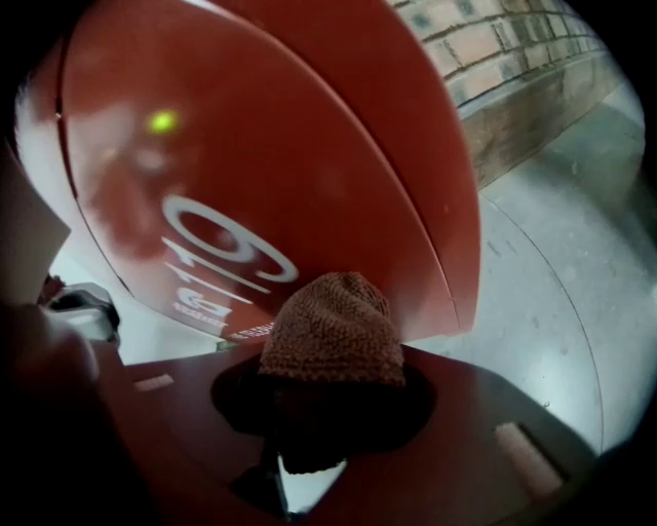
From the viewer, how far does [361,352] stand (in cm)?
7.0

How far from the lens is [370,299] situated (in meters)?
0.101

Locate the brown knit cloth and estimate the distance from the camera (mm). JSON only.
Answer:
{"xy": [333, 329], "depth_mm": 79}

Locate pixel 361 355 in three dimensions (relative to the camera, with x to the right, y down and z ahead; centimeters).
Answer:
(1.6, 4.7, 6.9)

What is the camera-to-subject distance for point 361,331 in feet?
0.256

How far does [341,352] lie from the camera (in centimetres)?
7.0

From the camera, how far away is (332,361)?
6.8 centimetres

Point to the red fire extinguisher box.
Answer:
[257, 154]

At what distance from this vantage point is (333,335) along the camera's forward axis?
77 millimetres

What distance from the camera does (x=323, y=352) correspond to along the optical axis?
0.235ft

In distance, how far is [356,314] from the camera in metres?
0.087
